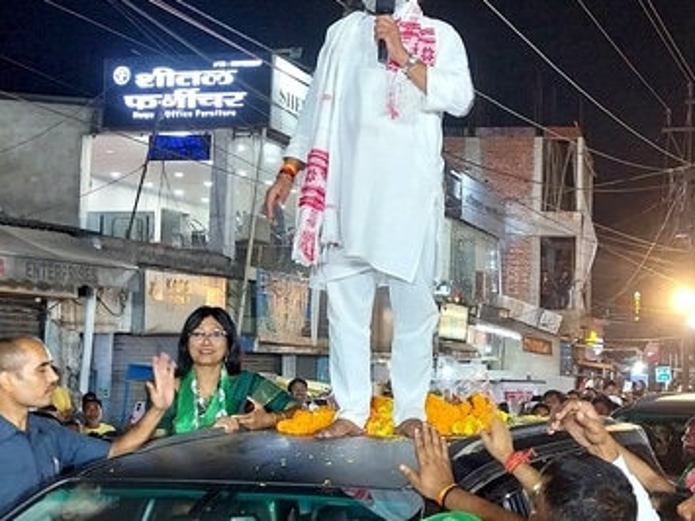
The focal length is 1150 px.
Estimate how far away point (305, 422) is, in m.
4.55
